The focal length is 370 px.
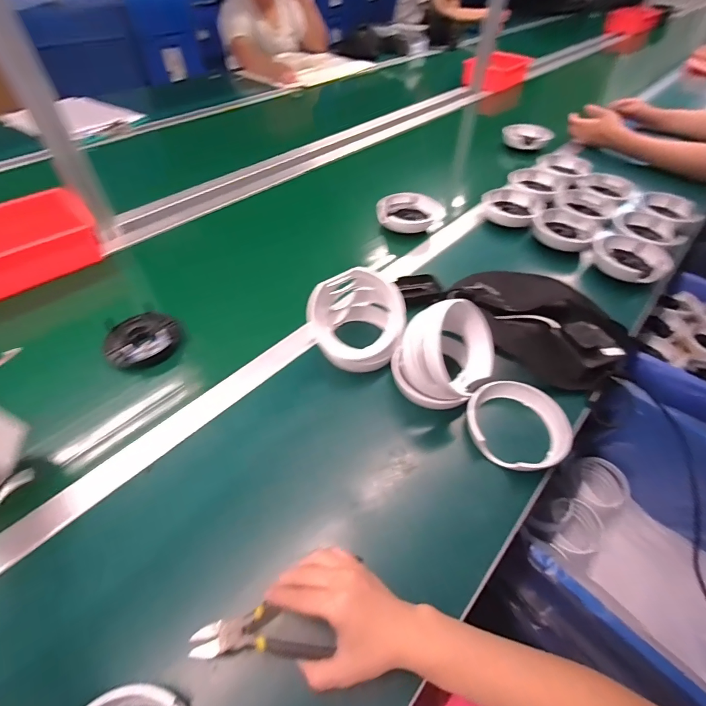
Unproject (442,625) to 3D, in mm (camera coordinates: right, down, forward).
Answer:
(77, 234, 320)

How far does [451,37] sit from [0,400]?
221.4cm

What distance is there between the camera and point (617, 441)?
77.0cm

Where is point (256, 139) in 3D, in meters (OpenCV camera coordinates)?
(-0.564, -1.255, 2.177)

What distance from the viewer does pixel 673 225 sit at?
29.68 inches

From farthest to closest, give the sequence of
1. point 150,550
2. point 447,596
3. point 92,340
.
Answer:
1. point 92,340
2. point 447,596
3. point 150,550

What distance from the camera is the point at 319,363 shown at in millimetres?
544

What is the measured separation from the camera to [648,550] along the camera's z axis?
792mm

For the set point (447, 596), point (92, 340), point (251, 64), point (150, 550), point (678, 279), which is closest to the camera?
point (150, 550)

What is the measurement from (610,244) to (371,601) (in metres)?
0.78

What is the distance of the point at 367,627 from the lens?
30.3 centimetres

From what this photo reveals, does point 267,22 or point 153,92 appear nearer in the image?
point 267,22

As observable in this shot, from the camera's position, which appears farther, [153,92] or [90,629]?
[153,92]

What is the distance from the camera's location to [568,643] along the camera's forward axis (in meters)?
0.54

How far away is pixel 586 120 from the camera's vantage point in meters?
1.06

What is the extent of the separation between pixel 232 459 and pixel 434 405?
11.23 inches

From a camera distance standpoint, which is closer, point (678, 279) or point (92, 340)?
point (92, 340)

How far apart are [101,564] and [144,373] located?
0.25 meters

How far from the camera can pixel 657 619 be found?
0.73 meters

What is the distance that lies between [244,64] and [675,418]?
1904mm

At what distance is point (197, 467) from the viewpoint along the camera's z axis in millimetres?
482

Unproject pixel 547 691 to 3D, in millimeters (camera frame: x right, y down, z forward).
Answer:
(153, 268, 295)
